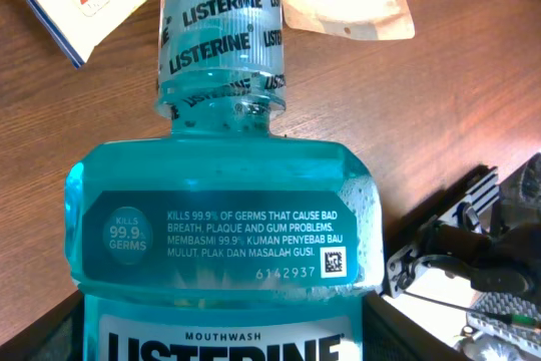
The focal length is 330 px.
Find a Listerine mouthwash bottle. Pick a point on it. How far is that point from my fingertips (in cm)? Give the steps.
Where the fingertips would meet: pixel (219, 296), depth ≈ 9.5 cm
Listerine mouthwash bottle: pixel (225, 242), depth ≈ 6.4 cm
Ahead = object depth - fingertip depth = 6.4 - 9.5 = -3.1 cm
Right of the fingertips ≈ 0.2 cm
Down from the fingertips ≈ -2.2 cm
Distance = sqrt(ahead^2 + right^2 + down^2) = sqrt((-3.1)^2 + 0.2^2 + (-2.2)^2) = 3.8 cm
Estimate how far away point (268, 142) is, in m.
0.071
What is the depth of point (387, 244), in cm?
45.0
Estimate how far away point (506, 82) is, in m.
0.537
